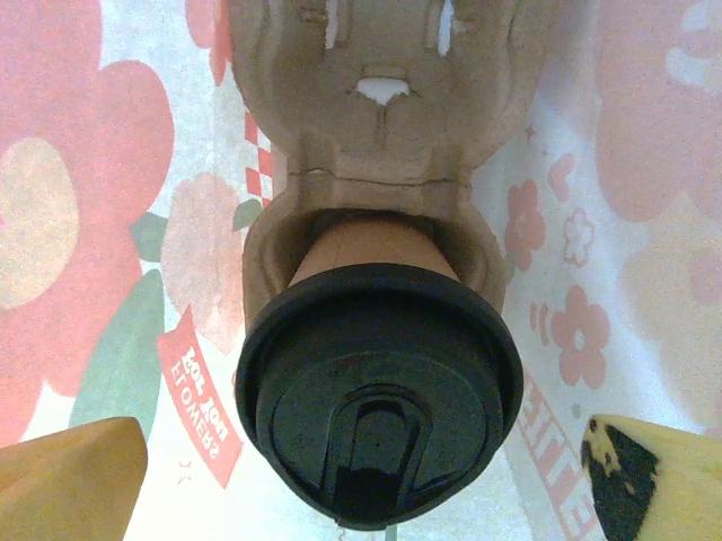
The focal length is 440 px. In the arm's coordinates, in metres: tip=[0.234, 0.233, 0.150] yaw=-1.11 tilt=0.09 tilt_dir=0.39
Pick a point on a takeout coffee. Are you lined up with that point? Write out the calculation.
Takeout coffee: at (378, 423)
Where the gripper would land: (361, 364)
Gap right in the image ~ 0.005 m
Gap up in the image ~ -0.019 m
Image right, in the arm's axes = (cos(yaw), sin(yaw)) = (cos(-1.11), sin(-1.11)) = (0.445, -0.896)
Image up, in the arm's axes = (-sin(yaw), cos(yaw)) = (0.896, 0.445)
Move = gap right * image right + gap up * image up = 0.005 * (0.445, -0.896) + (-0.019) * (0.896, 0.445) = (-0.015, -0.013) m
New position = tip + move = (0.234, 0.233) + (-0.015, -0.013) = (0.219, 0.220) m
Length of the move = sqrt((-0.015)**2 + (-0.013)**2) = 0.01985 m
Lined up (within 0.02 m)? 0.01985 < 0.02, so yes
